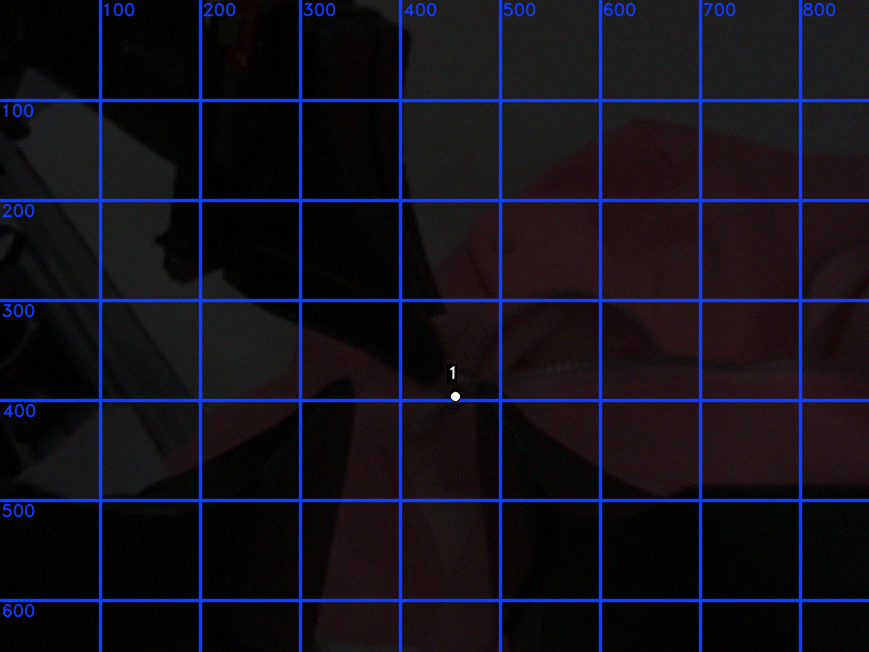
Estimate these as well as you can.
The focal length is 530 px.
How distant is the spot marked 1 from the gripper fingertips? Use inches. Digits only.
1.9
